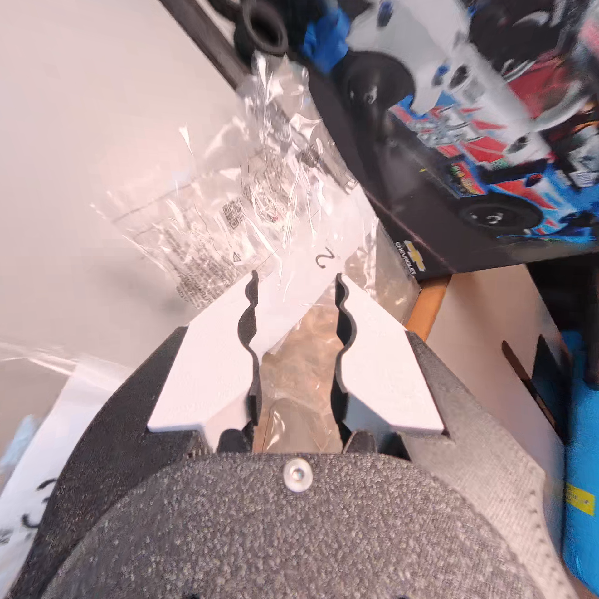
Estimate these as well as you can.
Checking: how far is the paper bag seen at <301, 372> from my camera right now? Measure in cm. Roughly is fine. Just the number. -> 21
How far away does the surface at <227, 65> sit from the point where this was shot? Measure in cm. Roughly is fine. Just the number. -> 21
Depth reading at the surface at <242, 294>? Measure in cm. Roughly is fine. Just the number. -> 11
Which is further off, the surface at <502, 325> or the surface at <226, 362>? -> surface at <502, 325>
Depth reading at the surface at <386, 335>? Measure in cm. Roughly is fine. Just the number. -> 9
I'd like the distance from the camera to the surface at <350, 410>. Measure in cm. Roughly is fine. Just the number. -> 7
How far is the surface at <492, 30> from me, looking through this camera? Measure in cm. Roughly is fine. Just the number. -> 15
